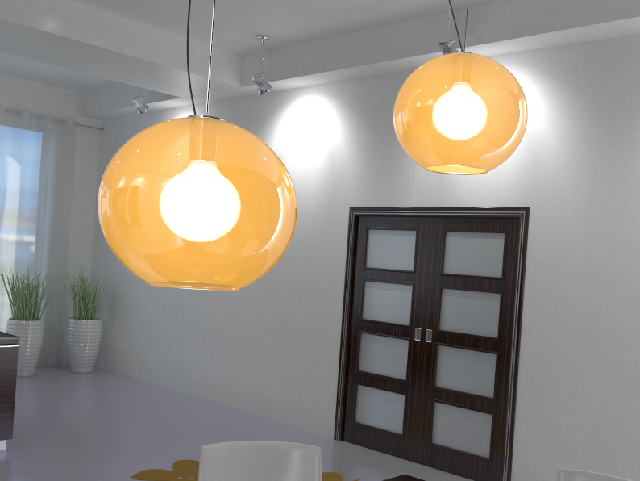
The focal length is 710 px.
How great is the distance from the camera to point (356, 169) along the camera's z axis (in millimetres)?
6316

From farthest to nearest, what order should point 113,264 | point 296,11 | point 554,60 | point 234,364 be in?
point 113,264, point 234,364, point 296,11, point 554,60

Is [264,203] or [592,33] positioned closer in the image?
[264,203]

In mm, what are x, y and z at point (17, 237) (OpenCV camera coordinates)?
(-3633, -30, 8778)

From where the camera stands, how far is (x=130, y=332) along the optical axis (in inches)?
346

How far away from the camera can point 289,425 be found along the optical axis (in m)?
6.70

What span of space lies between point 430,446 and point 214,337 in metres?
2.90

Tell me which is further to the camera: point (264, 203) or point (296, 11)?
point (296, 11)

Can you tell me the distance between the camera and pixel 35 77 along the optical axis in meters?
8.71

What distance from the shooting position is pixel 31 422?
20.6 ft

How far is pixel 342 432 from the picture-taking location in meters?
6.25

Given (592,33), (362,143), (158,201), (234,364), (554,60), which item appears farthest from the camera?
(234,364)

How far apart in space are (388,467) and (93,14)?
4.34 metres

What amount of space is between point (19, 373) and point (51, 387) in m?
0.72

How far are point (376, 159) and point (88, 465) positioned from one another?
331 centimetres

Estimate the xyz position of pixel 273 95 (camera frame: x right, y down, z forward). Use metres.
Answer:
(-0.46, -1.43, 7.17)

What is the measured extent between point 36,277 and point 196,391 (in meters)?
2.42

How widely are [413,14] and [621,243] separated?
233 centimetres

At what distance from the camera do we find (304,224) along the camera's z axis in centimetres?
674

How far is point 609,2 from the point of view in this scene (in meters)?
4.48

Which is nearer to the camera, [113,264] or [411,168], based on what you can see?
[411,168]

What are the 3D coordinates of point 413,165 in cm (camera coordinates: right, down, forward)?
(77, -61, 588)

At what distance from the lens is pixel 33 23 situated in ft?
18.5
